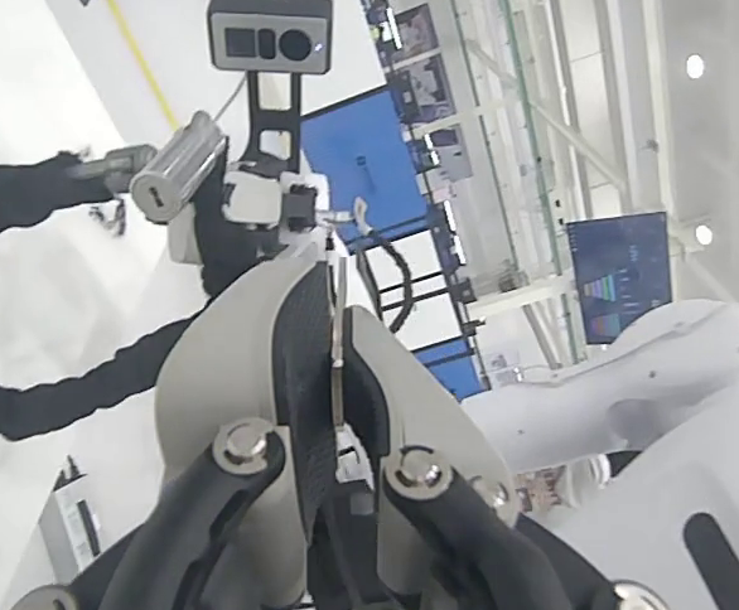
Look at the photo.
I need the actual distance from pixel x=235, y=555 to pixel x=353, y=348, not the on-screen one. In meters, please. Roughly is fine. Leave out the unit. -> 0.05
How far away does pixel x=111, y=299 sit from the point where this was shot, in meters? Roughly is fine. Leave out the unit. -> 0.55
Looking at this photo, what's the depth of pixel x=599, y=109, in meters? Roughly is fine. Leave out the unit. -> 5.42
depth of the key seen at x=337, y=368
In meters, please. Roughly is fine. Leave out the unit. -> 0.12
Range to pixel x=353, y=348, in meters? Roughly is fine. Leave out the unit. -> 0.12
Could you work out the distance between pixel x=728, y=110 and the key seen at x=337, y=368, in meters? Roughly is fine. Leave out the unit. -> 5.42
